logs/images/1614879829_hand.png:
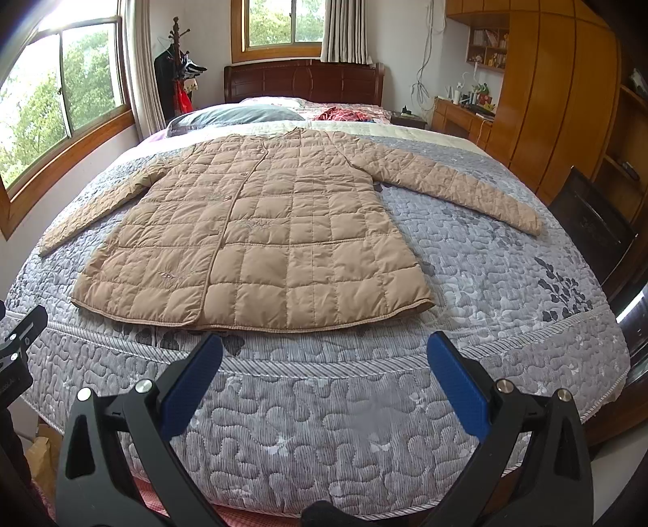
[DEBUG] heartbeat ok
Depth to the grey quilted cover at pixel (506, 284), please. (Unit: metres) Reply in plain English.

The estimated depth of the grey quilted cover at pixel (506, 284) from the camera is 0.294 m.

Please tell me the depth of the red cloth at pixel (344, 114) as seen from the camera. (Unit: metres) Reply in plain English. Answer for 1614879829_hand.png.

The camera sees the red cloth at pixel (344, 114) at a depth of 1.541 m.

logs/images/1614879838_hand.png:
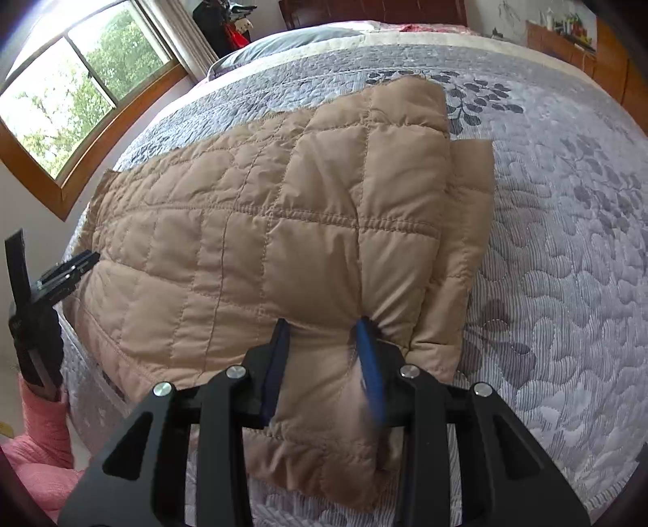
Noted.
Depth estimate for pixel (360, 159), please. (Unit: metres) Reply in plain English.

In this image, the depth of pixel (360, 159) is roughly 0.120 m.

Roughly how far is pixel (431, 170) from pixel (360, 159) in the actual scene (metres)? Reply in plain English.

The real-world distance between pixel (431, 170) and pixel (360, 159) is approximately 0.037 m.

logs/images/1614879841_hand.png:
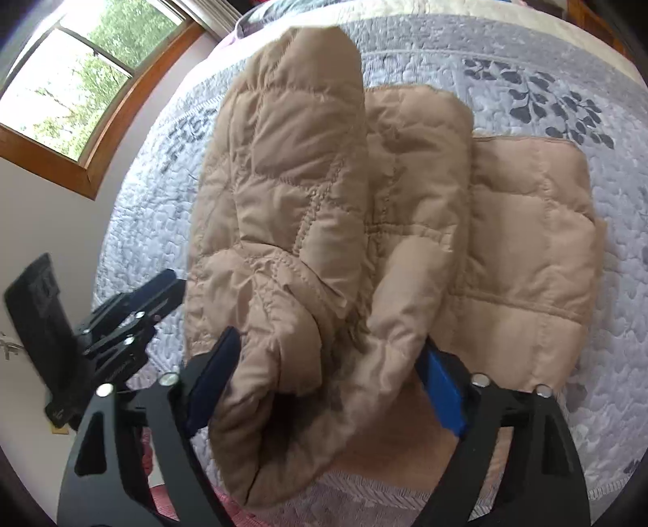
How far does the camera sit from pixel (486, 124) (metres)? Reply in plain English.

In this image, the depth of pixel (486, 124) is roughly 0.173 m.

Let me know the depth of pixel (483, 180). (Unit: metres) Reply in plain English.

Pixel (483, 180) appears at a camera distance of 0.151 m.

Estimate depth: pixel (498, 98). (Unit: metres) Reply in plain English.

The camera is separated from pixel (498, 98) by 0.168 m.

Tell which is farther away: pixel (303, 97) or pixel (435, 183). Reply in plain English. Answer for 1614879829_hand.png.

Depth comparison of pixel (303, 97) and pixel (435, 183): the farther is pixel (303, 97).

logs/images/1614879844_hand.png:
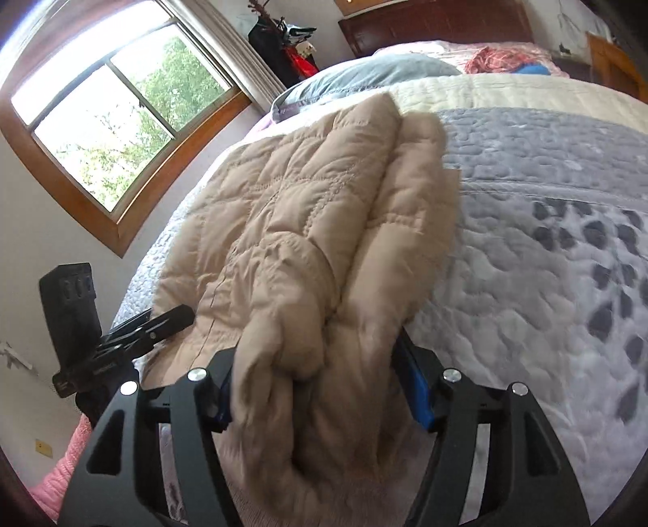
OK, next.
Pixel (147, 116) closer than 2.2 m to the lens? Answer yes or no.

yes

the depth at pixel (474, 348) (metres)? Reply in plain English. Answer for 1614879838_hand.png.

The scene depth at pixel (474, 348) is 0.108 m.

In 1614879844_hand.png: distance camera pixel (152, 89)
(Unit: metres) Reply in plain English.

The distance from the camera to pixel (152, 89) is 1.055 m.

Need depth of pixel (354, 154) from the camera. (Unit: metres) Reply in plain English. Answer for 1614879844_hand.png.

The range from the camera to pixel (354, 154) is 0.137 m.

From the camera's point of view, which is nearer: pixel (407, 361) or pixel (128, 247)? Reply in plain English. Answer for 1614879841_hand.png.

From the camera's viewpoint, the closer of pixel (407, 361) and pixel (128, 247) is pixel (407, 361).

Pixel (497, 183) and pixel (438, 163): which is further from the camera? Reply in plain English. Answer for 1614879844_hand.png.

Out of pixel (497, 183) and pixel (438, 163), the one further from the camera is pixel (497, 183).

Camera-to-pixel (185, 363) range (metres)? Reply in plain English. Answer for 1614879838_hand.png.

The z-distance from the camera to pixel (185, 363) is 0.115 m.

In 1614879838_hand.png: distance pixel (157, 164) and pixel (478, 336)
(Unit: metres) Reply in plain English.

The straight-line distance between pixel (157, 164) and pixel (478, 336) is 0.327 m.

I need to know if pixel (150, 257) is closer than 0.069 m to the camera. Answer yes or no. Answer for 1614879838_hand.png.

no

